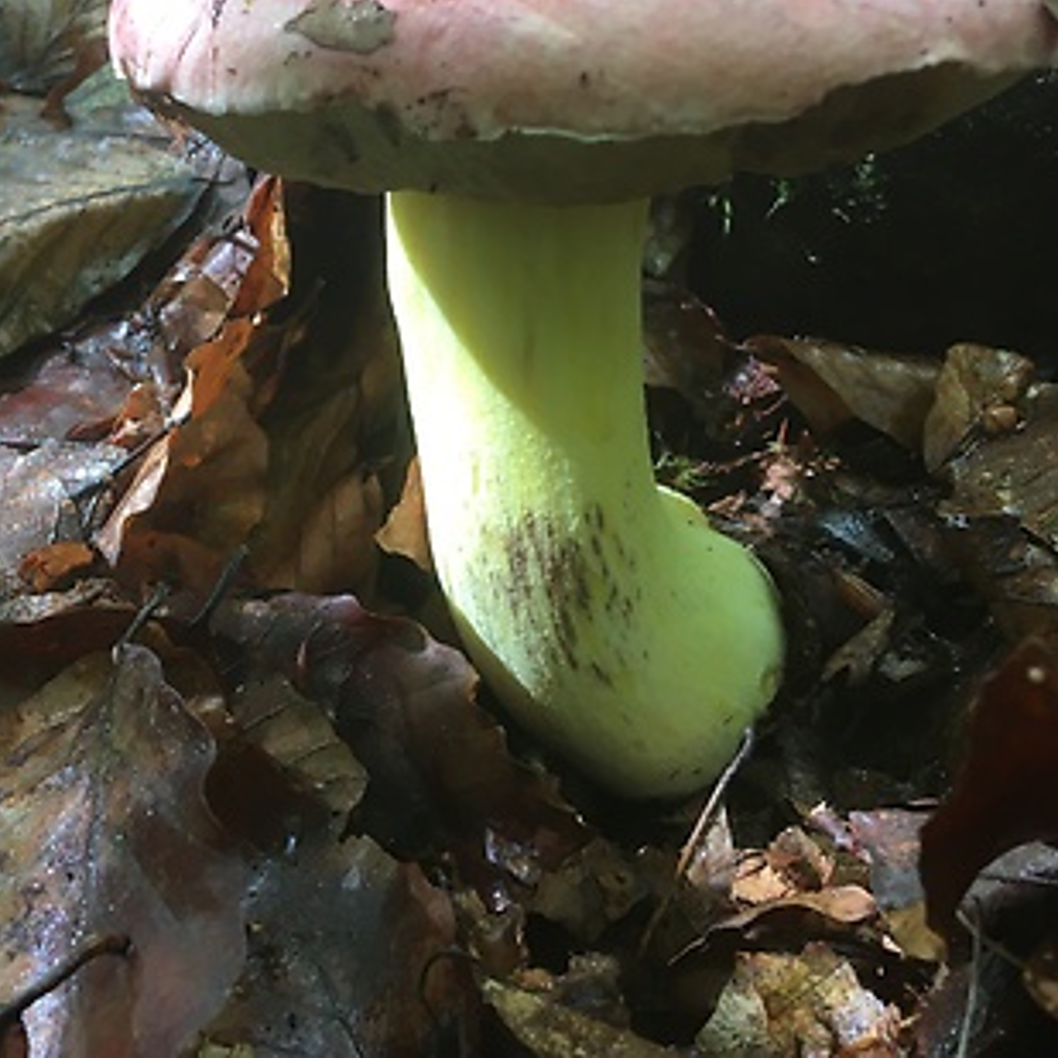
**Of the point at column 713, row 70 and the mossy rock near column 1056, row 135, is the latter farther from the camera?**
Yes

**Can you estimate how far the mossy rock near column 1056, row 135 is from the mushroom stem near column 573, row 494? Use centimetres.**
10.1

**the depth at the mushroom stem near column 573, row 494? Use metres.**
0.252

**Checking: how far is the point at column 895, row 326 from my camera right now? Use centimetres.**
32.2

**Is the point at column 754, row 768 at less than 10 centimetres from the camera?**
No

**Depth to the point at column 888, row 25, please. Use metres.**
0.193

